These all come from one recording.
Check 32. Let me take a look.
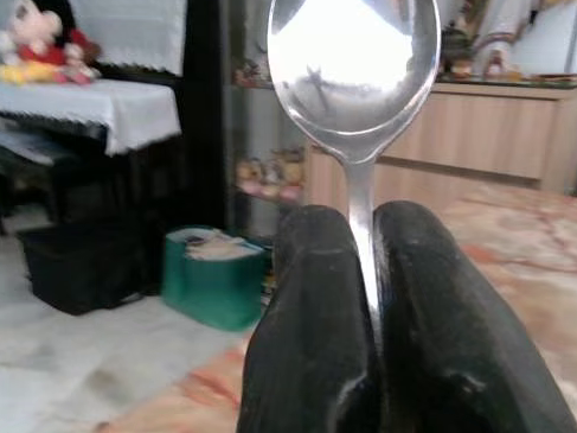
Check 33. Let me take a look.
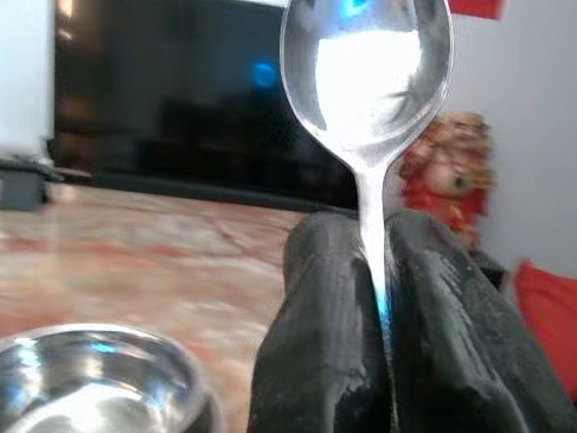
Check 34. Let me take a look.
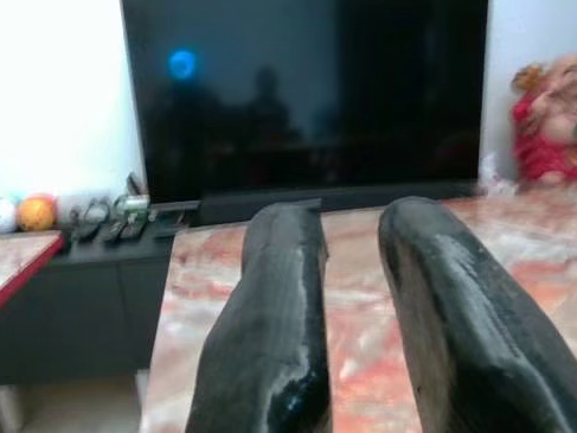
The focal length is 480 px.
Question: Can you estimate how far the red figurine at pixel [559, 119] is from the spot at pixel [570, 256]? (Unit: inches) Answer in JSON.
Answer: {"result_in": 39.9}

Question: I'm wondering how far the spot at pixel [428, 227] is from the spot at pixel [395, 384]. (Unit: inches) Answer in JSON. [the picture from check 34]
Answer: {"result_in": 12.4}

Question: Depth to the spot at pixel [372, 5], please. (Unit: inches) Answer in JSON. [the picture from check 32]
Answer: {"result_in": 4.4}

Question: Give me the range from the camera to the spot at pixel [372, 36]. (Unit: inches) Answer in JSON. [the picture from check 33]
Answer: {"result_in": 4.4}

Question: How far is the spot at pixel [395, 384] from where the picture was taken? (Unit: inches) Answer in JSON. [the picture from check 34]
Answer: {"result_in": 14.2}

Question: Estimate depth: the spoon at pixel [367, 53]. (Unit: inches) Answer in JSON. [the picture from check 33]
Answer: {"result_in": 4.4}

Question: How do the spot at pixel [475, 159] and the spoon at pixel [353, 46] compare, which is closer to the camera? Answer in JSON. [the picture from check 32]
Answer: {"result": "spoon at pixel [353, 46]"}

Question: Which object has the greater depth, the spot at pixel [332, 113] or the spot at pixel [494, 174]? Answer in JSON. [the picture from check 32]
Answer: {"result": "spot at pixel [494, 174]"}

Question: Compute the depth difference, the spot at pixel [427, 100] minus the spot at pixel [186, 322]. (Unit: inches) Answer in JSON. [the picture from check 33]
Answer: {"result_in": -14.4}

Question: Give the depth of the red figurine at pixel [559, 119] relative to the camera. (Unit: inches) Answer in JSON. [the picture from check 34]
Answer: {"result_in": 55.8}

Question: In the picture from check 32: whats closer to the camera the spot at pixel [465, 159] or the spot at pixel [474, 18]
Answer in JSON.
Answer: {"result": "spot at pixel [465, 159]"}

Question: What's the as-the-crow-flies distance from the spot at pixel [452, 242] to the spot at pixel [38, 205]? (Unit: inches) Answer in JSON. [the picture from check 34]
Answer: {"result_in": 60.5}

